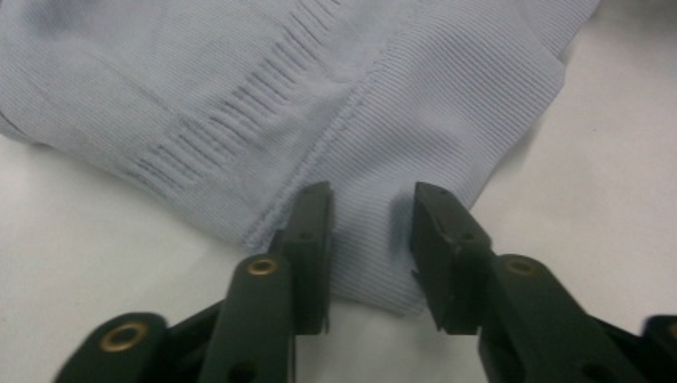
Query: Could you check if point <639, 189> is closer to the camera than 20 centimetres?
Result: Yes
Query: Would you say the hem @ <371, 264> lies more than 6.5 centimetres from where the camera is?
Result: Yes
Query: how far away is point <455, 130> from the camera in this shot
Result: Roughly 10.3 centimetres
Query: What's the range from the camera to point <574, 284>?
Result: Roughly 11.5 centimetres
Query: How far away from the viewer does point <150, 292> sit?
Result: Roughly 10.1 centimetres
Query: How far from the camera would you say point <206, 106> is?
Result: Roughly 9.3 centimetres
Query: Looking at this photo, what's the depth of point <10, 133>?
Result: Roughly 11.6 centimetres
